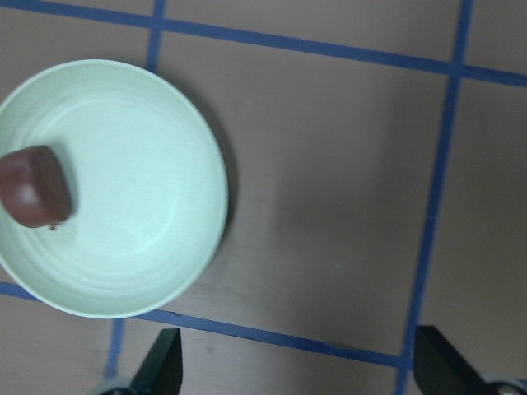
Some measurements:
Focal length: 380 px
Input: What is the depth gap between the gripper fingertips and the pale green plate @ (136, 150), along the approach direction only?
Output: 16.0 cm
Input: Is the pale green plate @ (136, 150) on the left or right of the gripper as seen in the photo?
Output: Left
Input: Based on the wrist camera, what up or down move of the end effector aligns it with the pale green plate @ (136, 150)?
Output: Up: 8.1 cm
